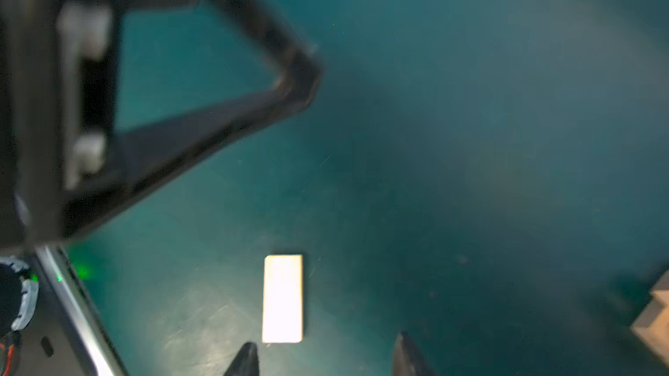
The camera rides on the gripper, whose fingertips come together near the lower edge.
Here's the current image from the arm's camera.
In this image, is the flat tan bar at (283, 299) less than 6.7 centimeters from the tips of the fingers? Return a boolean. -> false
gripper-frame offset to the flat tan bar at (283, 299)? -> left by 1.9 centimeters, down by 9.1 centimeters, forward by 11.0 centimeters
